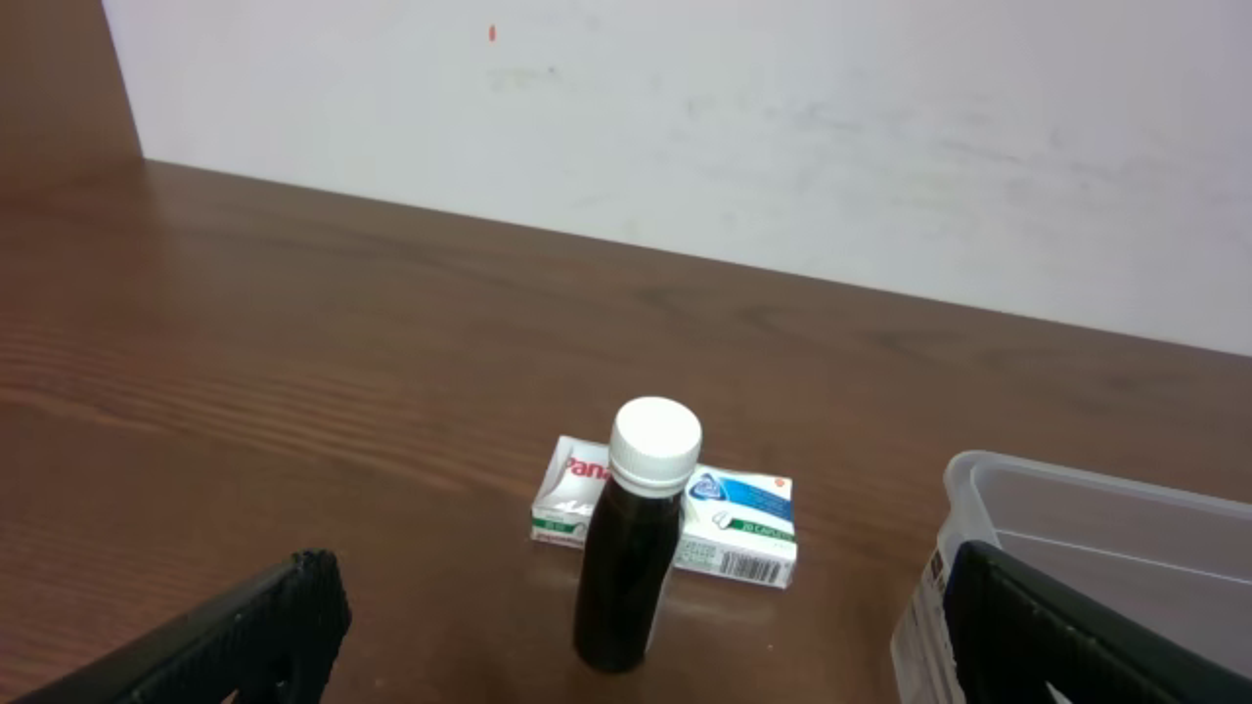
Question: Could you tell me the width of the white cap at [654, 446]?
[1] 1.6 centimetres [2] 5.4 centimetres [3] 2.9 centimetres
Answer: 3

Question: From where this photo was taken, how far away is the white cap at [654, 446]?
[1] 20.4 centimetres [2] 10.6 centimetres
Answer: 1

